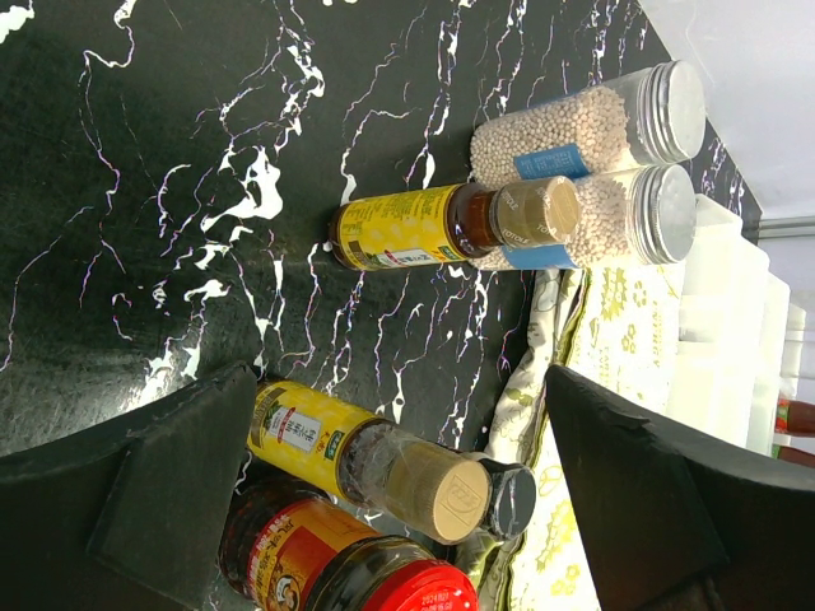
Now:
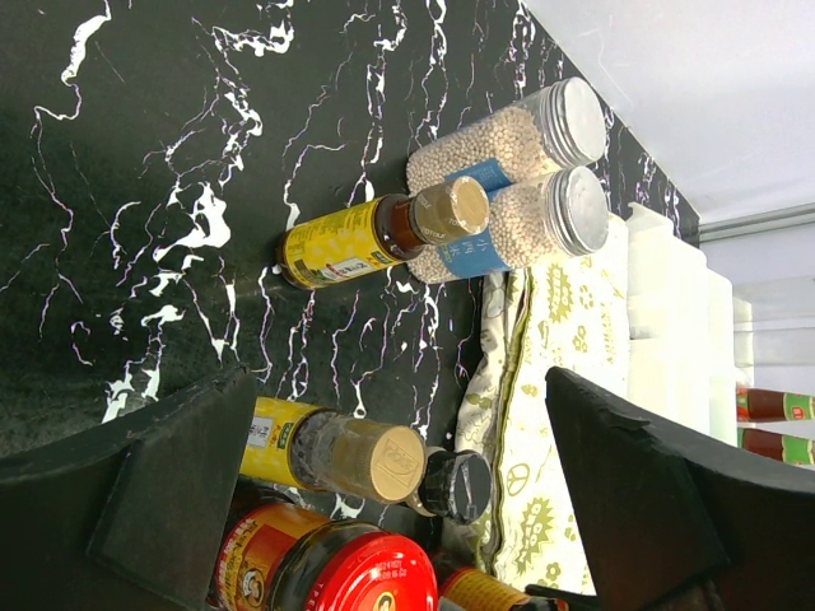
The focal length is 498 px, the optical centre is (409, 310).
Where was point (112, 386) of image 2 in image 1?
[151, 363]
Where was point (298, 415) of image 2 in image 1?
[350, 424]
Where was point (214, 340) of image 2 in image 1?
[258, 319]
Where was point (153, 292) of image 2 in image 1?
[198, 264]
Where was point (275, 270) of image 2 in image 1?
[326, 247]
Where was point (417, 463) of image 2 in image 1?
[480, 500]
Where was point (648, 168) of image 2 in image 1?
[718, 155]
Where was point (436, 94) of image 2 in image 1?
[510, 60]
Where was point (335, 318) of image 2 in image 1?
[383, 302]
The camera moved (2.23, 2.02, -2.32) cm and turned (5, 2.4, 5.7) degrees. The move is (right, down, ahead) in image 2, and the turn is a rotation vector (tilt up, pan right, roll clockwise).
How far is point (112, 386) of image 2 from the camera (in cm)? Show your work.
In image 1: (151, 363)
Lens distortion: small
With the camera's turn undone = (151, 363) rotated by (-5, -2.4, -5.7) degrees = (129, 437)
Shift in y = 437 - 386 = 51 px
Pixels from centre = 437 - 310 = 127 px
Depth = (focal length × move down - pixels from centre × move ahead) / shift = (498 × 2.02 - 127 × (-2.32)) / 51 = (1005.96 - (-294.64)) / 51 = 1300.6 / 51 = 25.5 cm
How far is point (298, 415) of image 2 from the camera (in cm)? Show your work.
In image 1: (350, 424)
Lens distortion: small
With the camera's turn undone = (350, 424) rotated by (-5, -2.4, -5.7) degrees = (341, 478)
Shift in y = 478 - 415 = 63 px
Pixels from centre = 478 - 310 = 168 px
Depth = (focal length × move down - pixels from centre × move ahead) / shift = (498 × 2.02 - 168 × (-2.32)) / 63 = (1005.96 - (-389.76)) / 63 = 1395.72 / 63 = 22.2 cm
